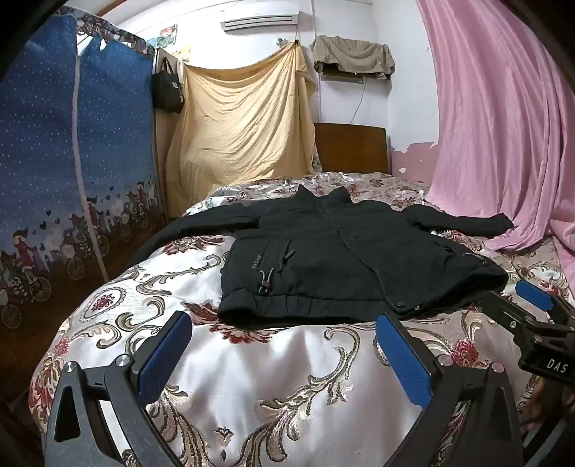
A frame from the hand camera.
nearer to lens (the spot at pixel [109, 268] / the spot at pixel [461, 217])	The spot at pixel [461, 217].
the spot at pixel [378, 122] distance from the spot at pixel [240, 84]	1.36 m.
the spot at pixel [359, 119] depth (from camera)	1.78 m.
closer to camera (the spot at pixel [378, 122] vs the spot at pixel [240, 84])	The spot at pixel [240, 84].
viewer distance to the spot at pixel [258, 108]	1.51 m.
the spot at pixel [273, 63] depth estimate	1.48 m.
